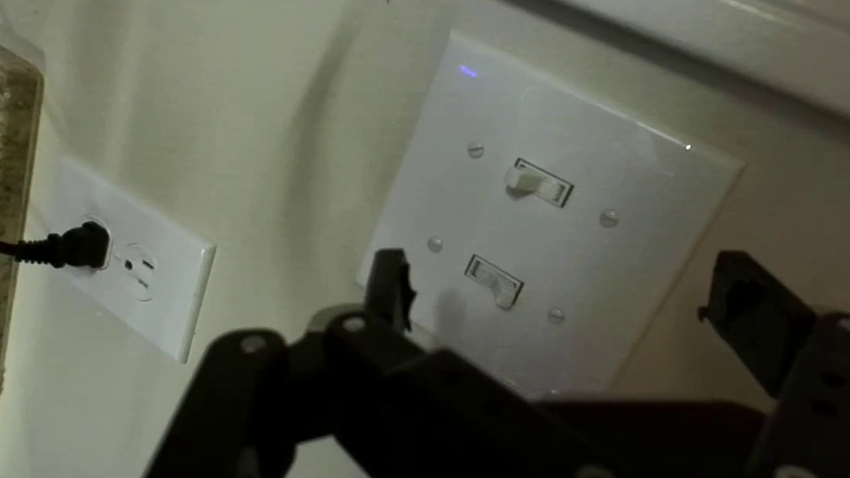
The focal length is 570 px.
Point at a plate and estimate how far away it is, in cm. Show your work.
Position in the image: (553, 235)
Endpoints: (399, 169), (666, 295)
Apparent span = sqrt((666 - 399)^2 + (295 - 169)^2) = 295 px
Actual span: about 12.1 cm
Distance = focal length * actual span / apparent span = 570 * 12.1 / 295 = 23.4 cm
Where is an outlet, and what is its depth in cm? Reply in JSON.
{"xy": [166, 268], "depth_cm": 31.8}
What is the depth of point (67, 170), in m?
0.340
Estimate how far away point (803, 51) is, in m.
0.176
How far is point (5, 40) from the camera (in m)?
0.346
